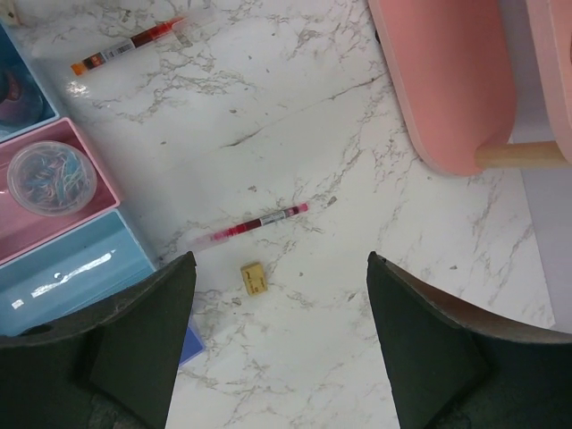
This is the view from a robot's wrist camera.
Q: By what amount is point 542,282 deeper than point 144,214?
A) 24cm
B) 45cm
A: A
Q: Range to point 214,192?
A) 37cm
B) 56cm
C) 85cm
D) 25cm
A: A
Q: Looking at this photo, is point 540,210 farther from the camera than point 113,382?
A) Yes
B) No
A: A
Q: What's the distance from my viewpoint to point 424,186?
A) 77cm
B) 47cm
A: B
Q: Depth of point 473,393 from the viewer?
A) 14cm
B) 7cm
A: B
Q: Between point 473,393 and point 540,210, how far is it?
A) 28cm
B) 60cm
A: B
